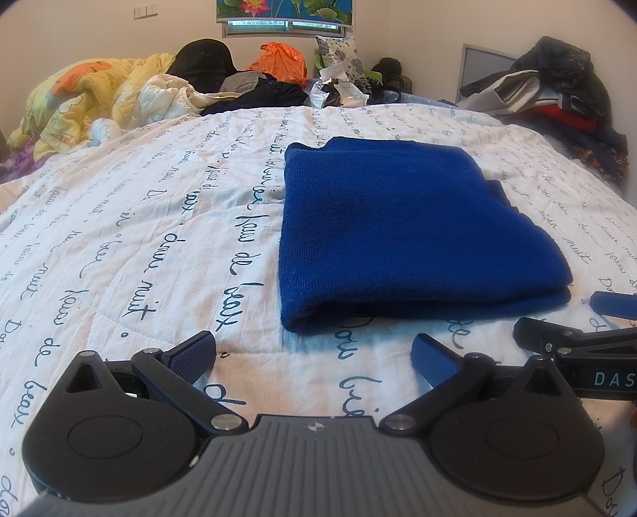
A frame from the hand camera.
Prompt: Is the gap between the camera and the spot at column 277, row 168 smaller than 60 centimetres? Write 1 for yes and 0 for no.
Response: 1

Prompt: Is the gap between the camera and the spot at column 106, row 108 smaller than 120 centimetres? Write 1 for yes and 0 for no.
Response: 1

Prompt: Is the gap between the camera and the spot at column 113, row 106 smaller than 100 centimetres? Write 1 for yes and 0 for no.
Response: 1

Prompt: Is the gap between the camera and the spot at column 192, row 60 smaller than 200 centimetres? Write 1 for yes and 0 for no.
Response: 1

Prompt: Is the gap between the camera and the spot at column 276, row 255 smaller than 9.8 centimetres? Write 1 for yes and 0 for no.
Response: 0

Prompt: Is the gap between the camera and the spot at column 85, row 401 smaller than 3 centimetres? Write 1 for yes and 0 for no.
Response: 0

